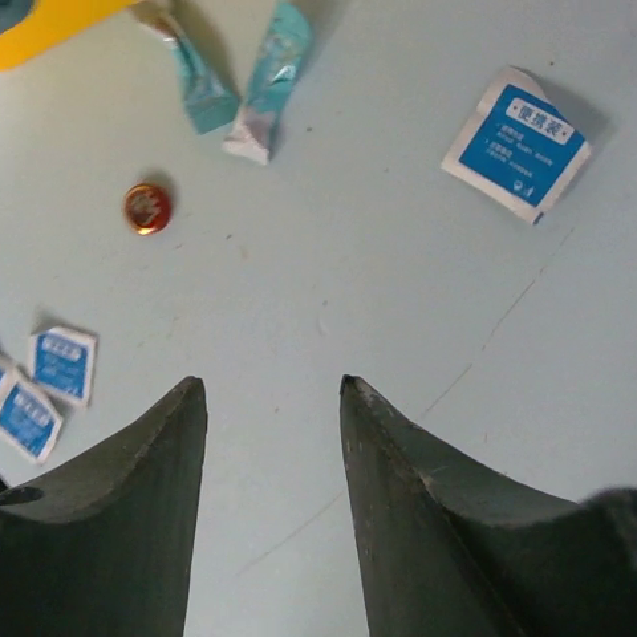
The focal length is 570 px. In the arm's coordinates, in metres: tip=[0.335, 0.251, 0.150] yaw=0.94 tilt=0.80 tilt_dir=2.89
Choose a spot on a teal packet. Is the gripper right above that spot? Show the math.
Teal packet: at (287, 40)
Spot straight below the gripper: (375, 315)
Error right in the image ≈ -0.039 m
Error up in the image ≈ 0.124 m
Image right, in the arm's axes = (cos(yaw), sin(yaw)) = (cos(0.94), sin(0.94)) = (0.590, 0.808)
Image up, in the arm's axes = (-sin(yaw), cos(yaw)) = (-0.808, 0.590)
Move = error right × image right + error up × image up = -0.039 × (0.590, 0.808) + 0.124 × (-0.808, 0.590) = (-0.123, 0.042) m
New position = tip + move = (0.335, 0.251) + (-0.123, 0.042) = (0.212, 0.293) m
Distance to move = √((-0.123)² + 0.042²) = 0.130 m
Lined up (within 0.02 m)? 0.130 ≥ 0.02, so no
